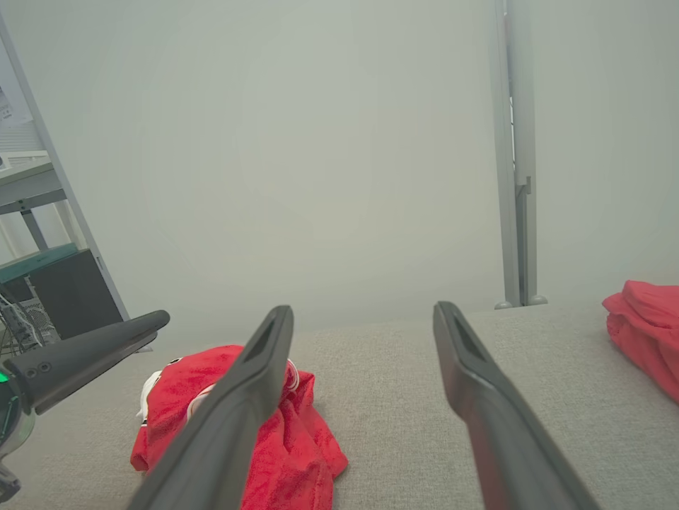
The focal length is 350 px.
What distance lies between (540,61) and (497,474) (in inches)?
29.90

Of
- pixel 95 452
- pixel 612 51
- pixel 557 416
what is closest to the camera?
pixel 557 416

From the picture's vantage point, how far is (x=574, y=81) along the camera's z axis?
62.2 cm

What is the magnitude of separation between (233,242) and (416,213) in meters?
0.424

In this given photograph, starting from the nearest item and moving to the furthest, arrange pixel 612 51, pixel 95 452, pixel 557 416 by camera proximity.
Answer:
pixel 557 416 → pixel 95 452 → pixel 612 51

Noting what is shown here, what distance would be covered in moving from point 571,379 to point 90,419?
20.90 inches

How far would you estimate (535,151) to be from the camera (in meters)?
0.667

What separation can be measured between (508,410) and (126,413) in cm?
47.0

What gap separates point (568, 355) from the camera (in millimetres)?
338

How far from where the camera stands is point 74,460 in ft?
1.122

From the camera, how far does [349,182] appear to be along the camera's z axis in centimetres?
74.7

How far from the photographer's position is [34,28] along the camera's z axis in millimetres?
769

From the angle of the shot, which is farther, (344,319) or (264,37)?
(344,319)

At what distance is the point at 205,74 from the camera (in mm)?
738

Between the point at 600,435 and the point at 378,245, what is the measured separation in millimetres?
568

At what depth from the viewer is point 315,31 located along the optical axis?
68.1 cm

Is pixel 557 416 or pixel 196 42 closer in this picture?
pixel 557 416

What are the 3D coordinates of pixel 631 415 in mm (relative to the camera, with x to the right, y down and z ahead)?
(229, 125, 248)

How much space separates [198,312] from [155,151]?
0.390 metres

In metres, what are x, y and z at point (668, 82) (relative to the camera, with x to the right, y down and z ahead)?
(0.577, -0.306, 0.588)

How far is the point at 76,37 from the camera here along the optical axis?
76.1 cm

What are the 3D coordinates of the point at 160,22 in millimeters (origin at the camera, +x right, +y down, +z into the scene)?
(-347, -452, 724)

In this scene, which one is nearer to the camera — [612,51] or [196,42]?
[612,51]
